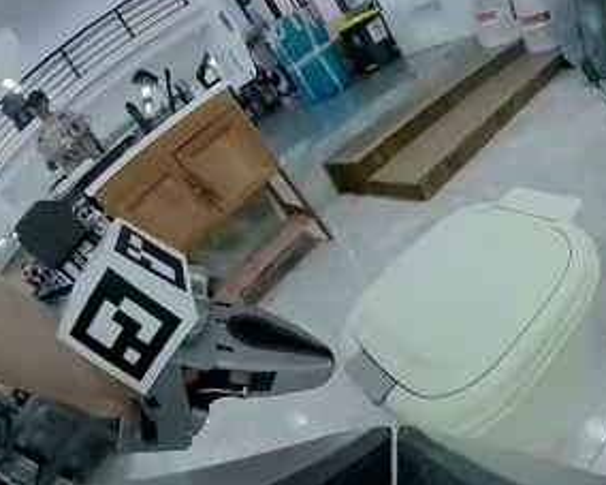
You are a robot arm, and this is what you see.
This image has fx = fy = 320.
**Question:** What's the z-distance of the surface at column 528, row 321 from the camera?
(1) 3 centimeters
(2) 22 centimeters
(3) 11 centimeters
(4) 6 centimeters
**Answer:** (2) 22 centimeters

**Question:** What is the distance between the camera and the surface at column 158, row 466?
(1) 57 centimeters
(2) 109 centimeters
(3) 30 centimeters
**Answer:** (2) 109 centimeters

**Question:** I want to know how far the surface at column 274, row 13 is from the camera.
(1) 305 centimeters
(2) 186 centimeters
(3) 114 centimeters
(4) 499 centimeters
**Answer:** (4) 499 centimeters

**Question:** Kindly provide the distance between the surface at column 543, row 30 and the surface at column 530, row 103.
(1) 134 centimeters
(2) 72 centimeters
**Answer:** (2) 72 centimeters

